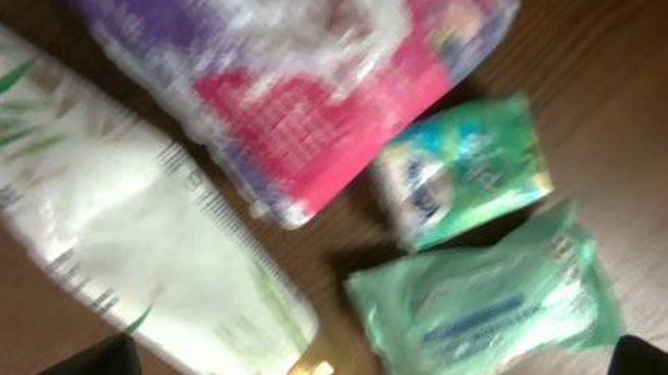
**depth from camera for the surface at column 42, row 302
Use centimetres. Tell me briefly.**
Around 21.9 centimetres.

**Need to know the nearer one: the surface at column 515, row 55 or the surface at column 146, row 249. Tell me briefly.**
The surface at column 146, row 249.

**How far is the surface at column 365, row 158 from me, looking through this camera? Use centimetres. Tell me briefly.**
Maybe 17.5 centimetres.

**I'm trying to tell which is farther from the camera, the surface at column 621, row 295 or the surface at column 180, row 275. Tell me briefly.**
Looks like the surface at column 621, row 295.

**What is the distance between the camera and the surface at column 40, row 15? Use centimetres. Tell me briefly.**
About 20.3 centimetres.

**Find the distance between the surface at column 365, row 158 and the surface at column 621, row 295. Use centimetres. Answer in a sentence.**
I'd say 19.5 centimetres.

